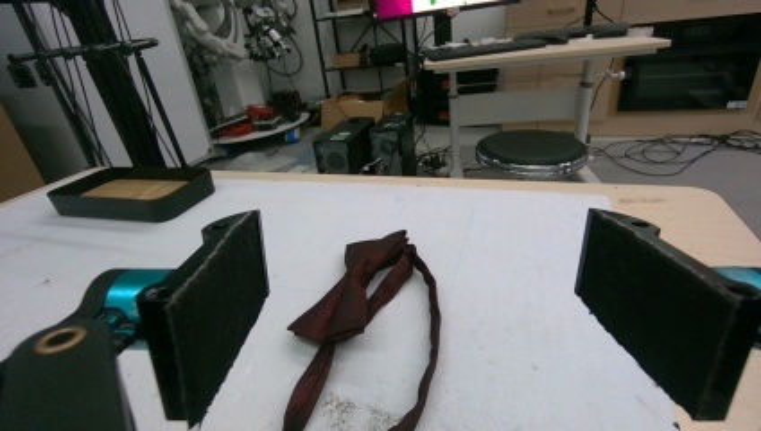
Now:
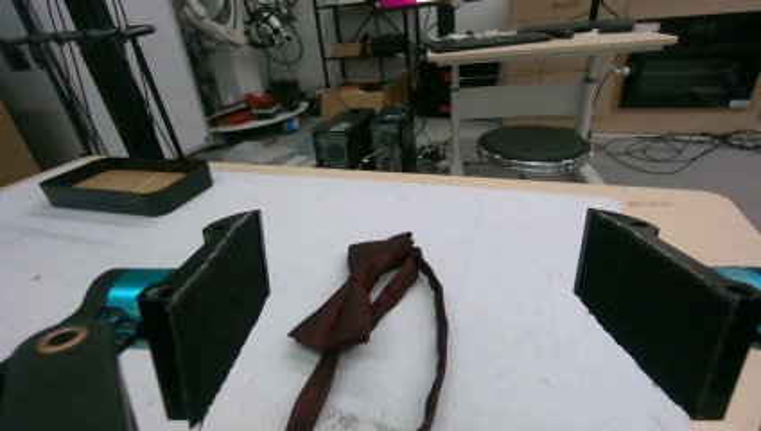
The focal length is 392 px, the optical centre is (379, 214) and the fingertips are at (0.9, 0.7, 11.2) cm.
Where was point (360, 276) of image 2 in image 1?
[356, 272]
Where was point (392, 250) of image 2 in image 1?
[387, 247]
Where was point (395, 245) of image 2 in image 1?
[390, 242]
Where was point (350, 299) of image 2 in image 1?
[347, 293]
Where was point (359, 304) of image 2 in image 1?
[355, 298]
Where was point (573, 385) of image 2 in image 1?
[561, 369]
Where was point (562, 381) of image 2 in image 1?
[550, 366]
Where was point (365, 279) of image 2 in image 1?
[361, 274]
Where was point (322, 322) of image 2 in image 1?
[319, 316]
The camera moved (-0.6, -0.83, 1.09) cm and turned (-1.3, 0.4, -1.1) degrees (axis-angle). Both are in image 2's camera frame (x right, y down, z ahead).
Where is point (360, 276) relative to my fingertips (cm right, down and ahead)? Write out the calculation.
In image 1: (356, 272)
Lens distortion: small
With the camera's turn undone = (356, 272) rotated by (1.3, -0.4, 1.1) degrees = (352, 262)
Shift in y = 262 − 276 = -14 px
Pixels from centre = 262 − 214 = 48 px
Depth = (focal length × move down − pixels from centre × move ahead) / shift = (392 × (-0.83) − 48 × 1.09) / (-14) = (-325.36 − 52.32) / (-14) = -377.68 / (-14) = 27.0 cm
Right of the camera = (x − centre x) × depth / focal length = (360 − 379) × 27.0 / 392 = -1.3 cm
Down from the camera = (y − centre y) × depth / focal length = (276 − 214) × 27.0 / 392 = 4.3 cm
Offset = (right, down, depth) − fingertips = (-1.3, 4.3, 27.0) − (0.9, 0.7, 11.2) = (-2.2, 3.6, 15.8) cm
Would the fingertips close on that exact spot? no
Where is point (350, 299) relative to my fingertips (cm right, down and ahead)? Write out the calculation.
In image 1: (347, 293)
Lens distortion: small
With the camera's turn undone = (347, 293) rotated by (1.3, -0.4, 1.1) degrees = (343, 283)
Shift in y = 283 − 299 = -16 px
Pixels from centre = 283 − 214 = 69 px
Depth = (focal length × move down − pixels from centre × move ahead) / shift = (392 × (-0.83) − 69 × 1.09) / (-16) = (-325.36 − 75.21) / (-16) = -400.57 / (-16) = 25.0 cm
Right of the camera = (x − centre x) × depth / focal length = (350 − 379) × 25.0 / 392 = -1.8 cm
Down from the camera = (y − centre y) × depth / focal length = (299 − 214) × 25.0 / 392 = 5.4 cm
Offset = (right, down, depth) − fingertips = (-1.8, 5.4, 25.0) − (0.9, 0.7, 11.2) = (-2.7, 4.7, 13.8) cm
Would the fingertips close on that exact spot? no
